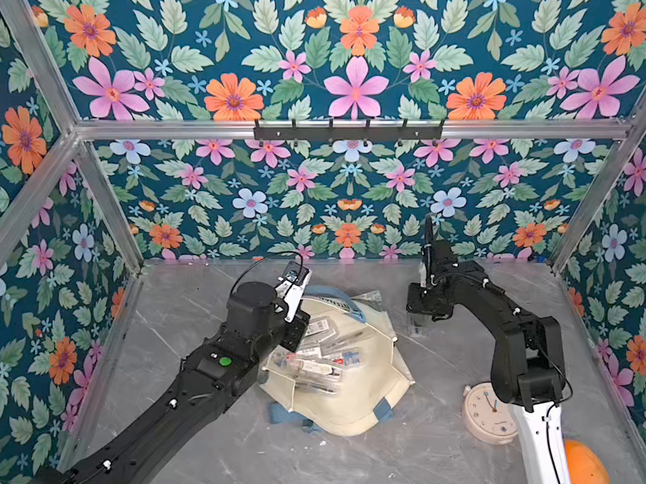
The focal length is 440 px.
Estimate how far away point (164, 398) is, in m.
0.531
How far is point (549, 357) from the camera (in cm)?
67.1
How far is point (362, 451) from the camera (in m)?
0.902
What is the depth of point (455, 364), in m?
1.024
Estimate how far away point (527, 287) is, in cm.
117.6
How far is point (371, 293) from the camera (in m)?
1.022
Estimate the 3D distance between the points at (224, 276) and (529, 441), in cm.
83.7
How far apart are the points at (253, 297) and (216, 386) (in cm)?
12.9
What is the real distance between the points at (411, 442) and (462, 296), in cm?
32.5
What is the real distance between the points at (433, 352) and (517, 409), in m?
0.369
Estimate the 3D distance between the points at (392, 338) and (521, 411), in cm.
24.3
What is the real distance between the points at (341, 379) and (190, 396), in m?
0.498
